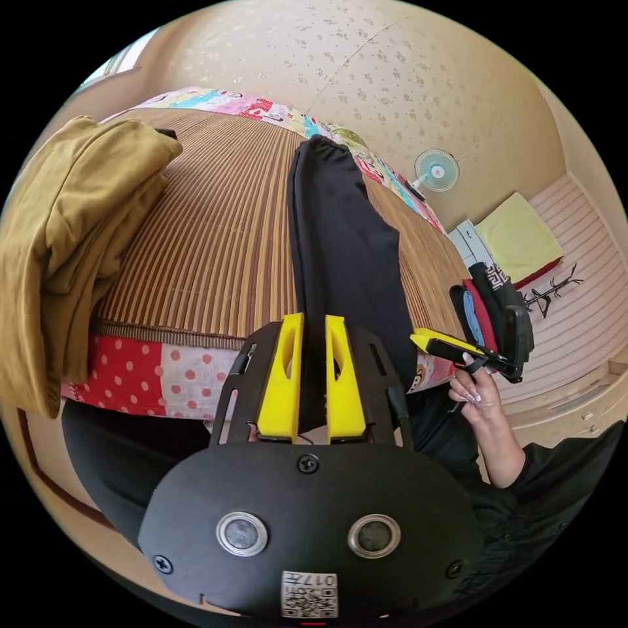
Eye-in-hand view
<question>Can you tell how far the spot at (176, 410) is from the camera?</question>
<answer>6.2 inches.</answer>
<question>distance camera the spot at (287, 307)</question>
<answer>9.5 inches.</answer>
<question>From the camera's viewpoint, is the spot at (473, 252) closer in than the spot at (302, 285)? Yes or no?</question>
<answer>No.</answer>
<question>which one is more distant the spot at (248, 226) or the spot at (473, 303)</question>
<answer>The spot at (473, 303).</answer>
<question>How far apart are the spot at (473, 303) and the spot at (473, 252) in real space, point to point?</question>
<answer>74.2 inches.</answer>
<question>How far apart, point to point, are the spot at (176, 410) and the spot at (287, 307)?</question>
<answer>7.4 inches.</answer>
